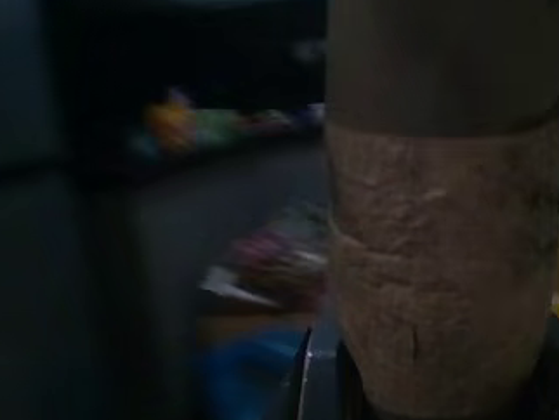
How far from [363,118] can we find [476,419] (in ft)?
0.109

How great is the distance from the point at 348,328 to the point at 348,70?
0.027 meters

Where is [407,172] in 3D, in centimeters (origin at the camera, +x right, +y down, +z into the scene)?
(1.2, -0.3, 6.3)

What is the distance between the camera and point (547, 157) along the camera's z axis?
6.2cm

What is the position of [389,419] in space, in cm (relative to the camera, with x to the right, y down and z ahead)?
(1.2, 2.2, 7.5)

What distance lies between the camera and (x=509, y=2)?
58 millimetres

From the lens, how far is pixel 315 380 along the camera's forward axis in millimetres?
77

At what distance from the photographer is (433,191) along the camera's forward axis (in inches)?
2.47

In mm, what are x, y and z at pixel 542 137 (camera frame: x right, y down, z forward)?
(24, -6, 61)

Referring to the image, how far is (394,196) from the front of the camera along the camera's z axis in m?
0.064

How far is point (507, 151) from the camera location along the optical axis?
0.200 feet

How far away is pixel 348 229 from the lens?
0.069 meters

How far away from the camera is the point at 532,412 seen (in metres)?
0.073

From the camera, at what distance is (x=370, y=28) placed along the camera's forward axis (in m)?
0.062
